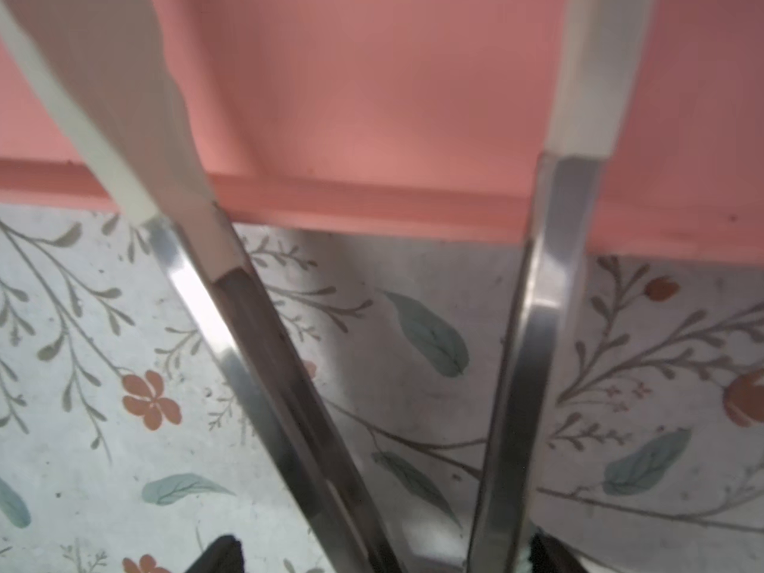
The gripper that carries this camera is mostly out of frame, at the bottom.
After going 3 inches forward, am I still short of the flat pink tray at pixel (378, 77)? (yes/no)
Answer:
No
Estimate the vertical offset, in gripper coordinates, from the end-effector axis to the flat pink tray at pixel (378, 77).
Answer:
3.7 inches up
